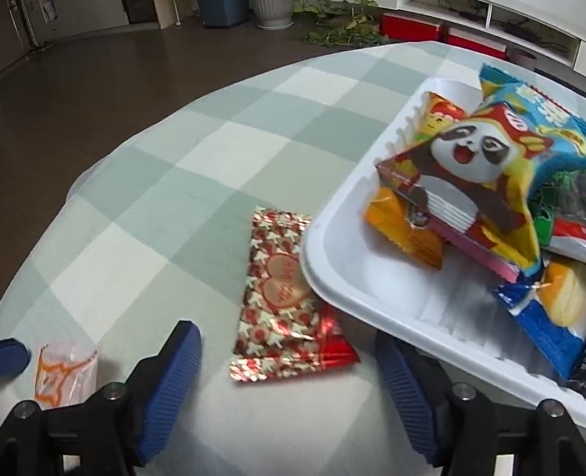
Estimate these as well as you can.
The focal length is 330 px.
In this image, is the panda bag @ (x=474, y=185) over 0.17 m away from the camera? Answer in JSON.
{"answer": false}
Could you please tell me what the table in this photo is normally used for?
A table is normally used for placing things on, such as food or other items.
How far back from the lens is point (x=481, y=295), in m? Answer in JSON.
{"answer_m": 0.13}
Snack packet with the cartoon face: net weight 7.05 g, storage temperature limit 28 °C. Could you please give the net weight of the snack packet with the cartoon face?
The net weight of the packet with the cartoon face is 7.05 g.
Can you tell if the white tray @ (x=339, y=256) is closer to the camera than point (x=475, y=13)? Answer in JSON.
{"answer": true}
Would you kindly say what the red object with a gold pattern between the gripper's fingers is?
It is a small shiny packet, probably a wrapped snack or sweet.
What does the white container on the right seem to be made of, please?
Smooth white plastic.
Find the depth of point (x=53, y=35). (Unit: m) Answer in JSON.
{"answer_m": 2.68}
